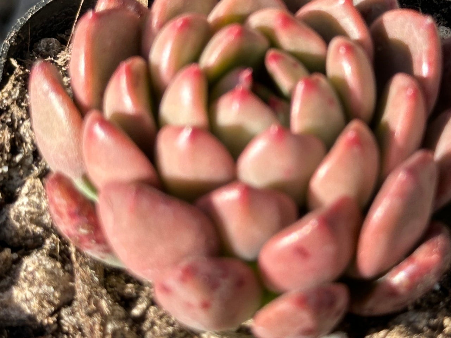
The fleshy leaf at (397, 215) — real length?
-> 0.7 inches.
